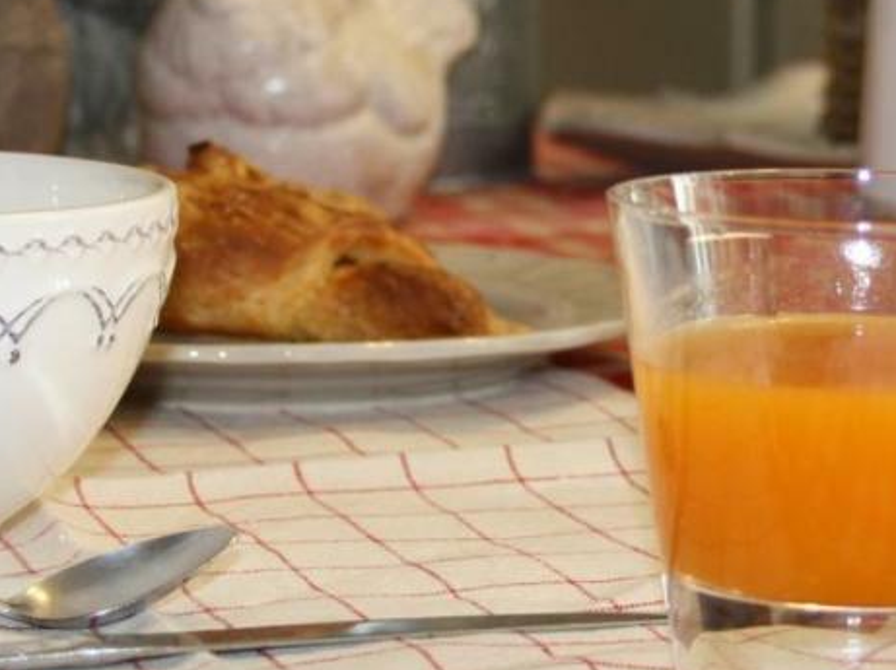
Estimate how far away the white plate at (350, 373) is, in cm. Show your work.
Opposite edges: (172, 403), (613, 269)
Physical size ≈ 17.6 cm
Apparent size = √((613 − 172)² + (403 − 269)²) = 461 px
Focal length ≈ 2640 px
Distance = focal length × physical size ÷ apparent size = 2640 × 17.6 ÷ 461 = 100.8 cm
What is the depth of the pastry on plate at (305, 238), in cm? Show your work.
Opposite edges: (167, 293), (497, 320)
Physical size ≈ 13.0 cm
Apparent size = √((497 − 167)² + (320 − 293)²) = 331 px
Distance = focal length × physical size ÷ apparent size = 2640 × 13.0 ÷ 331 = 103.7 cm
